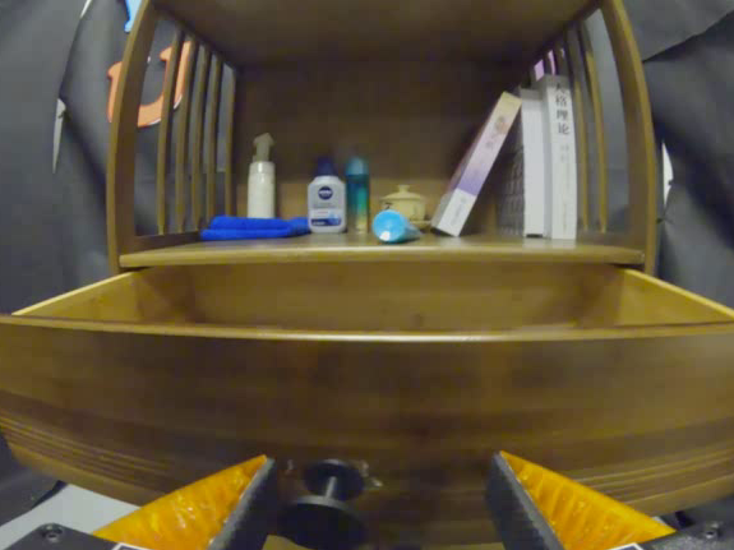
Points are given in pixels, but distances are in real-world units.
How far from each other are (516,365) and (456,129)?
62.5 cm

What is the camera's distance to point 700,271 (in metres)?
0.691

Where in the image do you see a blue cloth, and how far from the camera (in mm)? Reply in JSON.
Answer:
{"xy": [253, 229], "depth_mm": 543}

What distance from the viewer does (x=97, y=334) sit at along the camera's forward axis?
0.146 metres

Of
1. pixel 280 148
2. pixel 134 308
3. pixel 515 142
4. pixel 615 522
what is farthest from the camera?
pixel 280 148

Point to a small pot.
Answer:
[405,204]

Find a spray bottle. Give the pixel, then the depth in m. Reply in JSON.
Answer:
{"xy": [259, 179], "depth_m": 0.634}

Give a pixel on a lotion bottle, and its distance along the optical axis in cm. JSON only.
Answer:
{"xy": [327, 204], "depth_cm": 62.1}

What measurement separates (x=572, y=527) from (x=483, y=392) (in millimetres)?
66

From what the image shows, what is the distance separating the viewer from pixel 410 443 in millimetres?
143

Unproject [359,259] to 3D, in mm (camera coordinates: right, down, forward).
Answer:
(-7, -15, 348)

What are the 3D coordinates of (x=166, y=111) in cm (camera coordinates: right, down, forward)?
(-25.1, -23.7, 42.9)

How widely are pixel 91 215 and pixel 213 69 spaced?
0.650 m

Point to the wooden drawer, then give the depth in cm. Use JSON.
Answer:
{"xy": [387, 384], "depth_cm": 13.9}

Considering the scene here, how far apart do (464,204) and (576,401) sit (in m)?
0.404

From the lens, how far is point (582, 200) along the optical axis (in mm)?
481

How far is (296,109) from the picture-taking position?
0.663 m

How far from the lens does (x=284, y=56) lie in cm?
60.1

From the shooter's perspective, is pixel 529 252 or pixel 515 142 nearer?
pixel 529 252

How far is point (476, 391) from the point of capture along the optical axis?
0.137 meters

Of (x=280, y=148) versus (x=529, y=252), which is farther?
(x=280, y=148)

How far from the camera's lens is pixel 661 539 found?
5.6 centimetres
